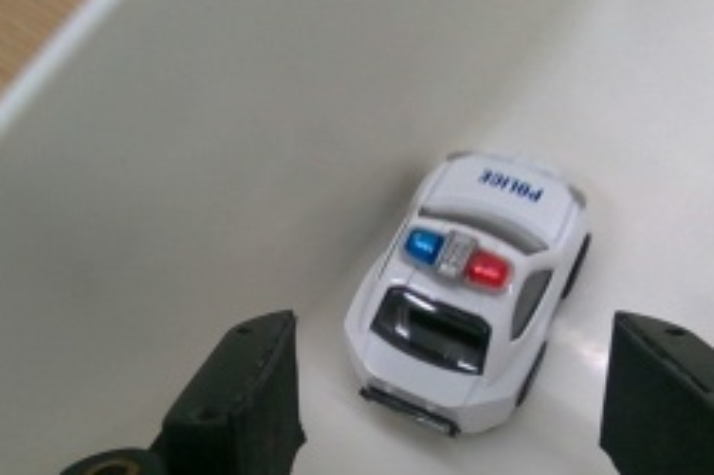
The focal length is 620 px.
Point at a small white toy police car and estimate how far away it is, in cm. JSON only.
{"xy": [470, 280], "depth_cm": 13.0}
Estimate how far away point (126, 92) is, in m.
0.082
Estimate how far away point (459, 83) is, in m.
0.144
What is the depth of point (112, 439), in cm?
11.7
